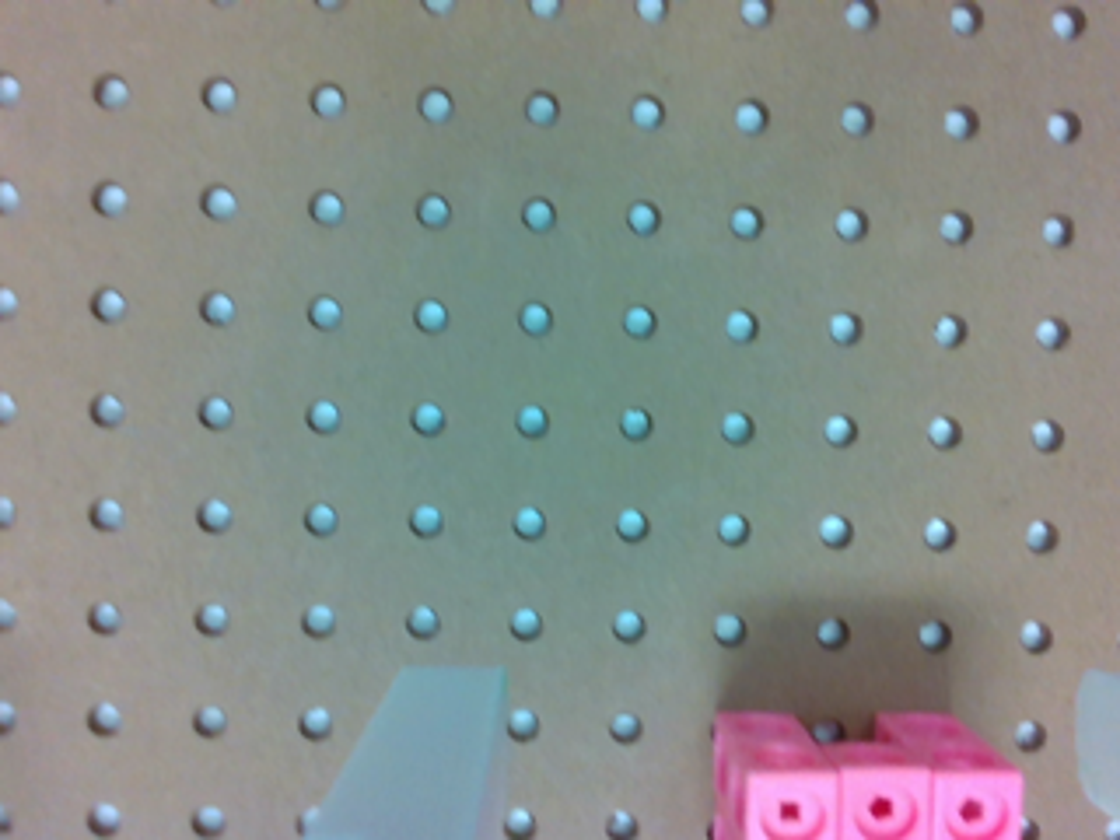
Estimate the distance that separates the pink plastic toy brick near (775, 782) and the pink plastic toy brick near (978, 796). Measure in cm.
4.4

